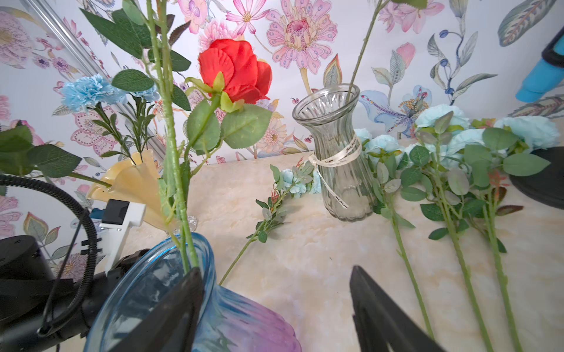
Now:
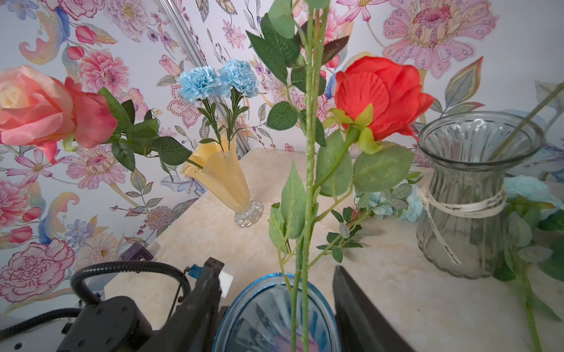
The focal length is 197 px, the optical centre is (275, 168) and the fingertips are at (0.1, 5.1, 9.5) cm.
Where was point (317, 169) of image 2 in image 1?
[189, 133]
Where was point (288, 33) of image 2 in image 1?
[139, 21]
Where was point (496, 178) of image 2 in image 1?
[345, 128]
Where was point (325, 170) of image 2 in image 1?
[196, 132]
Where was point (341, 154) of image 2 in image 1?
[207, 116]
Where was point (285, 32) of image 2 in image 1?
[138, 20]
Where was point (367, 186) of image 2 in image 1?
[240, 143]
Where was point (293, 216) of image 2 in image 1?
[168, 174]
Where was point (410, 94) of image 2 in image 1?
[251, 63]
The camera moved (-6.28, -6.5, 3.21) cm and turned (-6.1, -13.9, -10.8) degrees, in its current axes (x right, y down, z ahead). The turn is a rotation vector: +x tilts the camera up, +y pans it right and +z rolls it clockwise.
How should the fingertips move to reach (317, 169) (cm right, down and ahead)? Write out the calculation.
Match in image 1: (189, 133)
Lens distortion: small
Corrected for the turn = (189, 133) rotated by (6.1, 13.9, 10.8) degrees = (249, 103)
Parallax in x = 249 - 317 = -68 px
Pixels from centre = 249 - 275 = -26 px
Depth = (focal length · move right - pixels from centre · move ahead) / parallax = (197 · (-6.28) - (-26) · 3.21) / (-68) = (-1237.16 - (-83.46)) / (-68) = -1153.7 / (-68) = 17.0 cm
Right of the camera = (x - centre x) · depth / focal length = (317 - 275) · 17.0 / 197 = 3.6 cm
Down from the camera = (y - centre y) · depth / focal length = (169 - 168) · 17.0 / 197 = 0.1 cm
Offset = (right, down, depth) - fingertips = (3.6, 0.1, 17.0) - (0.1, 5.1, 9.5) = (3.5, -5.0, 7.5) cm
Would the fingertips close on that exact spot? no
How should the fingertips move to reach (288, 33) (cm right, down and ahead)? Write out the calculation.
Match in image 1: (139, 21)
Lens distortion: small
Corrected for the turn = (139, 21) rotated by (6.1, 13.9, 10.8) degrees = (221, -14)
Parallax in x = 221 - 288 = -67 px
Pixels from centre = 221 - 275 = -54 px
Depth = (focal length · move right - pixels from centre · move ahead) / parallax = (197 · (-6.28) - (-54) · 3.21) / (-67) = (-1237.16 - (-173.34)) / (-67) = -1063.82 / (-67) = 15.9 cm
Right of the camera ≈ 1.0 cm
Down from the camera ≈ -10.1 cm
Offset = (right, down, depth) - fingertips = (1.0, -10.1, 15.9) - (0.1, 5.1, 9.5) = (0.9, -15.2, 6.4) cm
Would the fingertips close on that exact spot? no
